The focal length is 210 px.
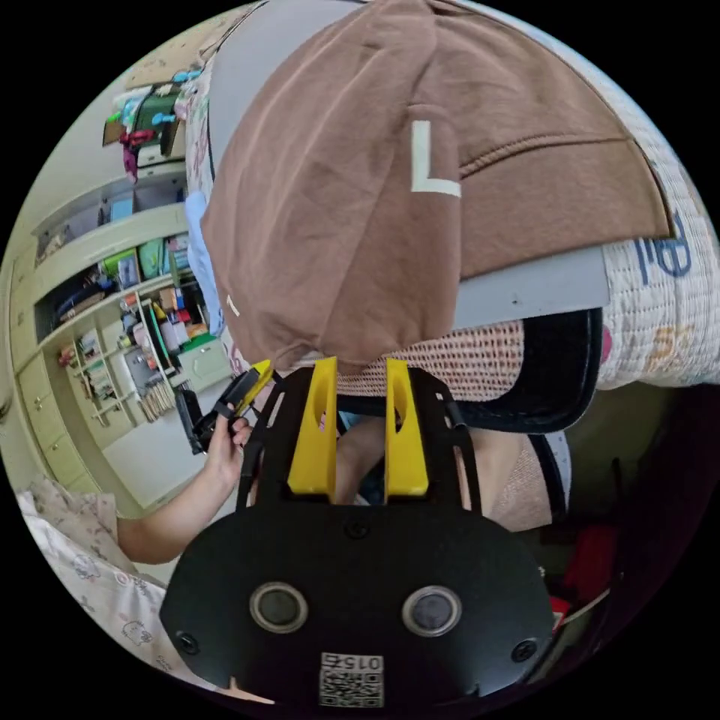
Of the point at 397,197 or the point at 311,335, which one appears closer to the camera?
the point at 397,197

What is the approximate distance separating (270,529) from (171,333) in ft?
11.989

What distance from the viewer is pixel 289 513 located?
0.048m

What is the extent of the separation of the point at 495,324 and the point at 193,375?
3.286 m

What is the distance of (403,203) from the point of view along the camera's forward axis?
16.5 centimetres

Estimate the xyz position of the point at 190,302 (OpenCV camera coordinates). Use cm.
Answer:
(-255.1, -97.8, 248.2)

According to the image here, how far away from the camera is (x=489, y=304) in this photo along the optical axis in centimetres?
19.3

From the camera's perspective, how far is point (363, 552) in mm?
40

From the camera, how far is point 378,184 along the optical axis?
16.5cm

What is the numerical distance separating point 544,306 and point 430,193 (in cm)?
15.1

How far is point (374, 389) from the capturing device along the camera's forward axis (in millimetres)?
416

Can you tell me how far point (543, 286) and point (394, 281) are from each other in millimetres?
154

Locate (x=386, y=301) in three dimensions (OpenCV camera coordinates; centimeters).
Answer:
(3.0, -7.8, 24.0)

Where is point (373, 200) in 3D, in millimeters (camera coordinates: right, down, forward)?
(13, -172, 178)

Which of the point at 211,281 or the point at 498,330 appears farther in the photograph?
the point at 211,281

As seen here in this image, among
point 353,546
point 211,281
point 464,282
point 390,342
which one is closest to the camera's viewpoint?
point 353,546

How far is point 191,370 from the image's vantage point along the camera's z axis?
2358mm

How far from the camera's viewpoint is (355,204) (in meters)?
0.189

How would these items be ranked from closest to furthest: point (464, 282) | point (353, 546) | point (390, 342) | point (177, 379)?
point (353, 546)
point (464, 282)
point (390, 342)
point (177, 379)

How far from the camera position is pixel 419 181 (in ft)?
0.478

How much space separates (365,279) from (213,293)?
0.790 meters

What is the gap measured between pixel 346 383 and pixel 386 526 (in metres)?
0.398

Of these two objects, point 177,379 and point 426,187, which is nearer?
point 426,187
